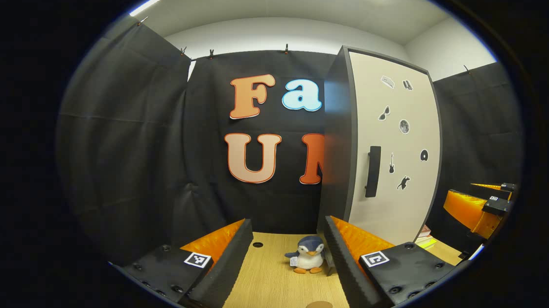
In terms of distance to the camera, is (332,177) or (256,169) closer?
(332,177)

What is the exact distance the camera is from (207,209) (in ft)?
3.014

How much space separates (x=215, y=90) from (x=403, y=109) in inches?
40.52

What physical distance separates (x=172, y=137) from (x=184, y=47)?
0.924m

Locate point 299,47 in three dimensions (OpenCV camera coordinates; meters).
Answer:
(0.171, -0.902, 0.902)

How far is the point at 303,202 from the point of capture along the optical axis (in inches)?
34.06

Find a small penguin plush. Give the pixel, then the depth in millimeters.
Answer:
(308, 254), 480 millimeters

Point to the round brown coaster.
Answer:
(319, 307)

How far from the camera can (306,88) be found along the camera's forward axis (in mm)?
891

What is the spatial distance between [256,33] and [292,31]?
297mm

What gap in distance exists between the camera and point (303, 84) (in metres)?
0.894

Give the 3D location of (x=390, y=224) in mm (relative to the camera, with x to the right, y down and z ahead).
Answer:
(376, 273, 363)

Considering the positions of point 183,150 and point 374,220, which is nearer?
point 374,220

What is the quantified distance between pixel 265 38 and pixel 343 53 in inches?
35.01

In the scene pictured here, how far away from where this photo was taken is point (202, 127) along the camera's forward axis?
2.951ft

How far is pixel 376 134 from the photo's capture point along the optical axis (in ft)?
1.173

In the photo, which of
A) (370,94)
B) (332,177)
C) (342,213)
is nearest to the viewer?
(370,94)

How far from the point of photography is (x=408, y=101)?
0.334 metres

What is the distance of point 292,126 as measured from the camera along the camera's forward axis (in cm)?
88.1
